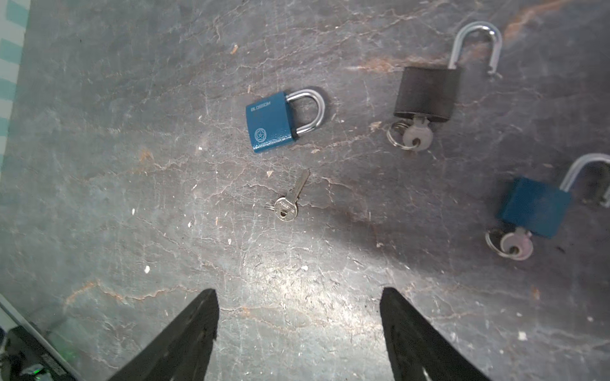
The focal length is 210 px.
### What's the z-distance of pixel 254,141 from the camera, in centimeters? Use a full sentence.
From the lens, pixel 254,141 is about 16.9cm away.

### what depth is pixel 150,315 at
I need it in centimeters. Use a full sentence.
The z-distance from the camera to pixel 150,315 is 21.8cm.

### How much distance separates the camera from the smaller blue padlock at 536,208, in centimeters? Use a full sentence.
The smaller blue padlock at 536,208 appears at a camera distance of 11.6cm.

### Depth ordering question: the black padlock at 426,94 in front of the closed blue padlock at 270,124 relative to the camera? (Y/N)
Y

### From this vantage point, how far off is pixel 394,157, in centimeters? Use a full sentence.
The distance from the camera to pixel 394,157 is 14.8cm.

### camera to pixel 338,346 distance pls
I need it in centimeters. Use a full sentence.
The range from the camera to pixel 338,346 is 15.6cm.

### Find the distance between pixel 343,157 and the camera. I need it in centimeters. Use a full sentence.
The depth of pixel 343,157 is 15.9cm.

